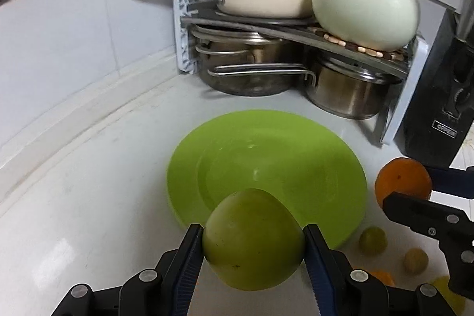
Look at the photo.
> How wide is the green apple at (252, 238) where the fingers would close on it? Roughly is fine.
0.04 metres
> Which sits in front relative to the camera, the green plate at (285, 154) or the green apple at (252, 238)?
the green apple
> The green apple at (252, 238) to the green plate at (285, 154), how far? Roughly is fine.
0.22 metres
